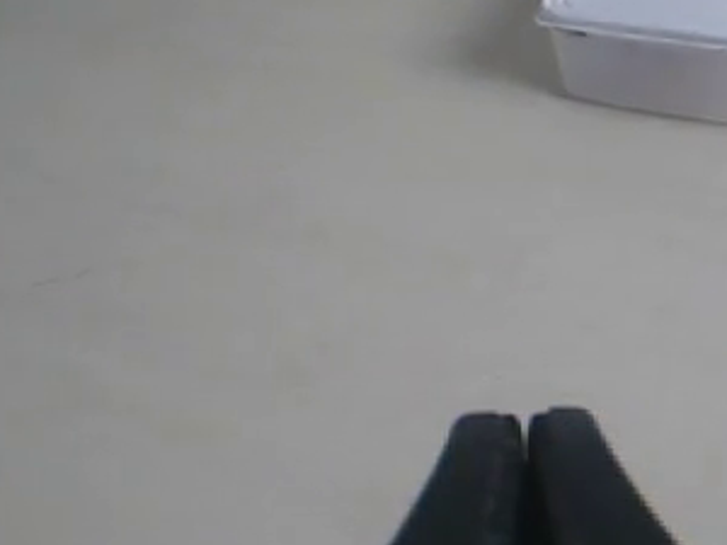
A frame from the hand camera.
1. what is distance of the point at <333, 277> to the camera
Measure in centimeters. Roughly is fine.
Roughly 66 cm
